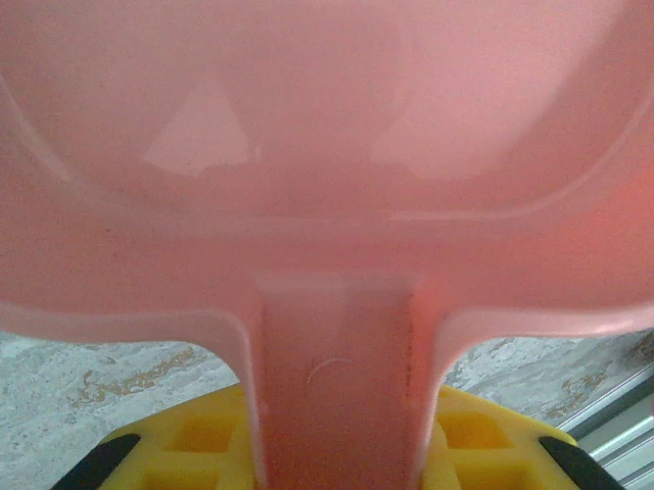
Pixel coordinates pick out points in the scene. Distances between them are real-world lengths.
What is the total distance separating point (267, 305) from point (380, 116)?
0.145 ft

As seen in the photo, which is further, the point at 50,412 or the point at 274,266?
the point at 50,412

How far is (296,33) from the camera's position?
0.237ft

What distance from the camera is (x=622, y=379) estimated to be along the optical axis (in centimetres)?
20.4

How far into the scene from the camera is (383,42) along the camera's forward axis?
2.88 inches

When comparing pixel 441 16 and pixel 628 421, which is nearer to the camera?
pixel 441 16

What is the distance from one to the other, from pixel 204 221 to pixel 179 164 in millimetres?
13

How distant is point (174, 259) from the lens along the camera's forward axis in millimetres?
65

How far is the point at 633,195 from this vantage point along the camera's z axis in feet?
0.226

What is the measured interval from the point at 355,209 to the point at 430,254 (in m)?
0.021

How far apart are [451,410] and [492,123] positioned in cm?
5.5

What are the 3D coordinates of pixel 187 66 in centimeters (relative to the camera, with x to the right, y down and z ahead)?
(-2.7, -3.3, 7.4)

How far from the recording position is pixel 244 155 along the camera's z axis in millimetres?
80

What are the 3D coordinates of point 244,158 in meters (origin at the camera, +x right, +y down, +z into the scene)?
(-0.017, -0.017, 0.080)

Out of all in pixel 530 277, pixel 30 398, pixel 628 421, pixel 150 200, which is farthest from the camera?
pixel 628 421

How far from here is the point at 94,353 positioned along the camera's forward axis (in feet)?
0.584

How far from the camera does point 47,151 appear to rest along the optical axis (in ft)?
0.249

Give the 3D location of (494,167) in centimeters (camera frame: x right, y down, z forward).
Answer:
(3.3, -1.6, 8.0)

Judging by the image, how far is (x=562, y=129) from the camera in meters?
0.078

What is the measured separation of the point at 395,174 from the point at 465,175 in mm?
14

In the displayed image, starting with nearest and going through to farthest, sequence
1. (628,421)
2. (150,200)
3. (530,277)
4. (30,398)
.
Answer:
(530,277)
(150,200)
(30,398)
(628,421)

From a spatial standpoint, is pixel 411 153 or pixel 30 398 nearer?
pixel 411 153
